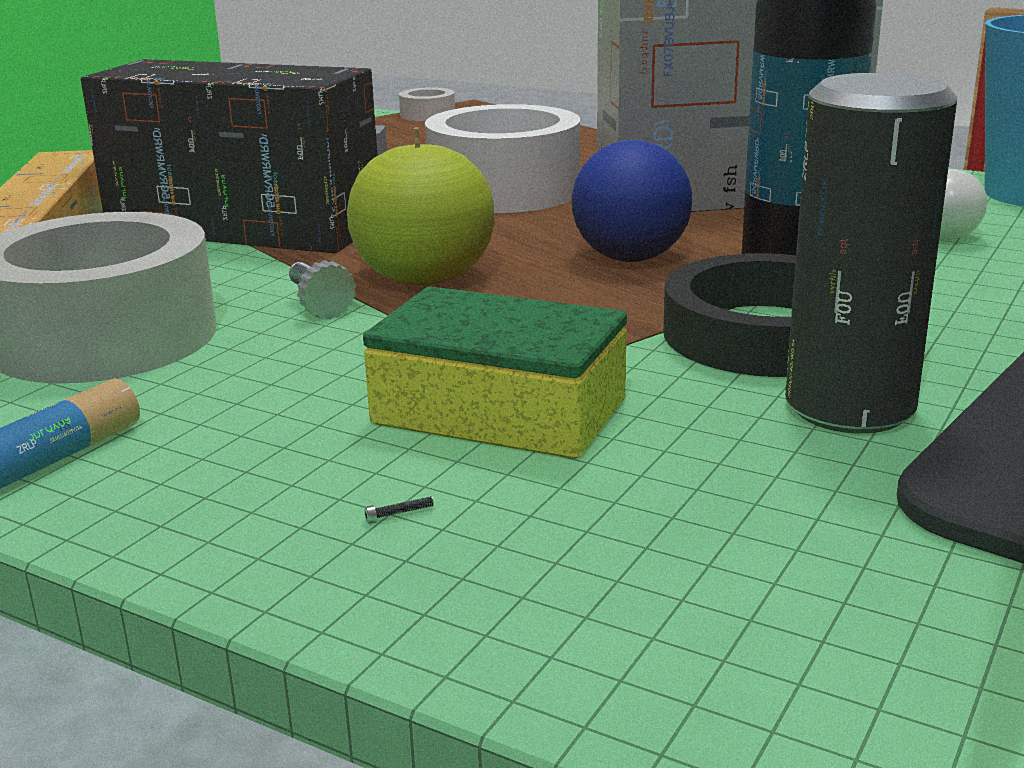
What's the z-distance of the box at (x=234, y=147) from the camera?

696 millimetres.

What's the z-distance of the bolt at (x=396, y=508) from the camera?

429 millimetres.

What's the z-distance of the battery at (x=65, y=429) from the camera?

468 millimetres.

What's the z-distance of the point at (x=382, y=91) from the camera?

5849 millimetres.

What's the z-distance of the point at (x=566, y=411) from the camera?

459 millimetres.

What's the z-distance of the point at (x=34, y=21) from the camera?

1810 millimetres.

